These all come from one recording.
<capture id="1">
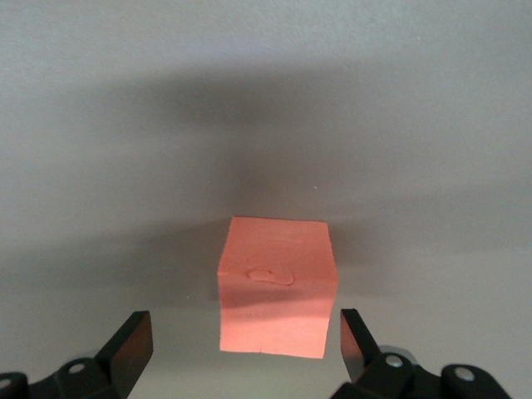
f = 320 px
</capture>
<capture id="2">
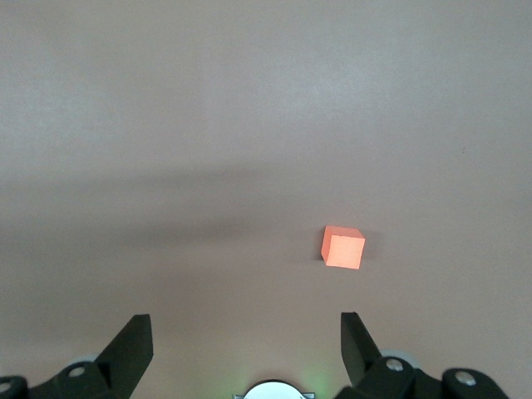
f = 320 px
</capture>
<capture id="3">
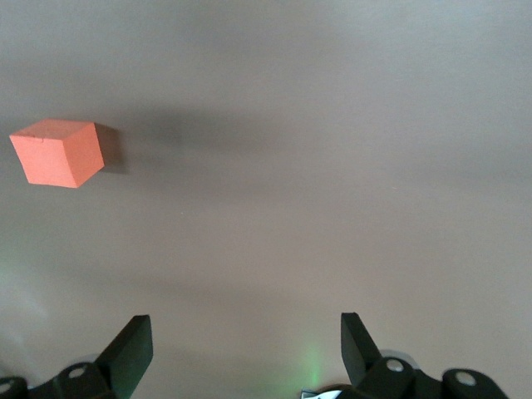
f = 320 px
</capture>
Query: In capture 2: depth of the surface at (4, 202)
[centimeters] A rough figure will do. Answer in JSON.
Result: {"answer_cm": 64}
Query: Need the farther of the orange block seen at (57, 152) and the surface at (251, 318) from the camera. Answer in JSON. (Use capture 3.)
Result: {"answer": "surface at (251, 318)"}
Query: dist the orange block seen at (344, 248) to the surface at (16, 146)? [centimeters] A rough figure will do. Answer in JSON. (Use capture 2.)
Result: {"answer_cm": 65}
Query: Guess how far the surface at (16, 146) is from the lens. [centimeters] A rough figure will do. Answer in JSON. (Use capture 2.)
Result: {"answer_cm": 61}
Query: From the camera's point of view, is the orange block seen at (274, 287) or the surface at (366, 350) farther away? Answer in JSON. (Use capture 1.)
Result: {"answer": "orange block seen at (274, 287)"}
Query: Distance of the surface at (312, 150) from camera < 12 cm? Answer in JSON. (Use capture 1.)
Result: {"answer": false}
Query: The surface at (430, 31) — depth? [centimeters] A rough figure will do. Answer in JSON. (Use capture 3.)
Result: {"answer_cm": 29}
